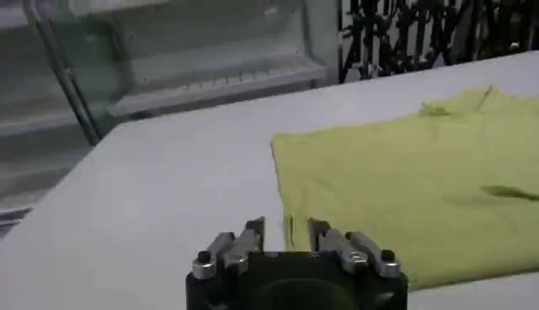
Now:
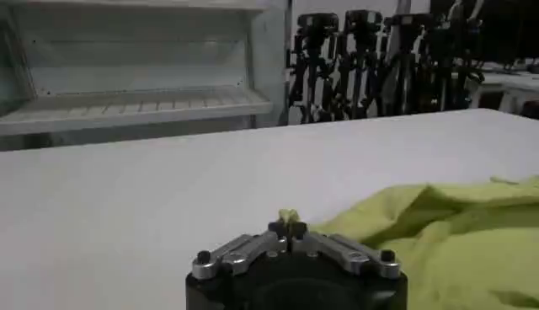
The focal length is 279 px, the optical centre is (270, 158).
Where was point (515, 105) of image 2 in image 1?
out of view
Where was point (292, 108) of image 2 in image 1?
[350, 70]
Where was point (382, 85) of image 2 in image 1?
[451, 35]
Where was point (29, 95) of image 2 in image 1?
[131, 82]
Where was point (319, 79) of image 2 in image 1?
[375, 38]
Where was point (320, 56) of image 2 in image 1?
[377, 13]
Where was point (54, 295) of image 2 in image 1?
[184, 192]
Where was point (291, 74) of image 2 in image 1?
[346, 37]
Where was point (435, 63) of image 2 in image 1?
[522, 0]
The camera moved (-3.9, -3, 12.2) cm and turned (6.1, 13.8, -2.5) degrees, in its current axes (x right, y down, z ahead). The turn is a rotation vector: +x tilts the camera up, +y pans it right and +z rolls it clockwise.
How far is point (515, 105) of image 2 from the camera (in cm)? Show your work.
In image 1: out of view, so can't triangulate
Depth by eye: about 135.8 cm
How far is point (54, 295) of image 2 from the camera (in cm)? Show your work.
In image 1: (184, 192)
Lens distortion: small
Corrected for the turn = (184, 192) rotated by (-6.1, -13.8, 2.5) degrees = (98, 223)
Parallax in y = 223 - 295 = -72 px
Pixels from centre = 223 - 158 = 65 px
Depth = (focal length * move down - pixels from centre * move ahead) / parallax = (279 * (-3) - 65 * 12.2) / (-72) = (-837 - 793) / (-72) = -1630 / (-72) = 22.6 cm
